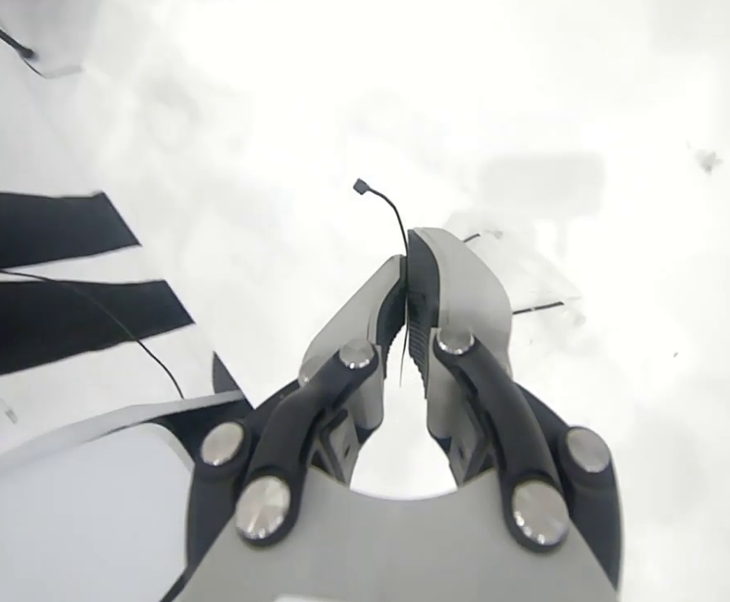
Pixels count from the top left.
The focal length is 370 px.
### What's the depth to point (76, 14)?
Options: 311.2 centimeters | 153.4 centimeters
153.4 centimeters

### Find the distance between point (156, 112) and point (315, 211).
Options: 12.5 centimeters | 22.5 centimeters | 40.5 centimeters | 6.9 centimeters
22.5 centimeters

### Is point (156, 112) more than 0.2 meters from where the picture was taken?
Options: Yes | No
Yes

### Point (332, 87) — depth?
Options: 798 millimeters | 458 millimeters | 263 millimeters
263 millimeters

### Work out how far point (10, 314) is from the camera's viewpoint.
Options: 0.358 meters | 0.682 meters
0.682 meters

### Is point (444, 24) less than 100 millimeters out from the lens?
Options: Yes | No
No

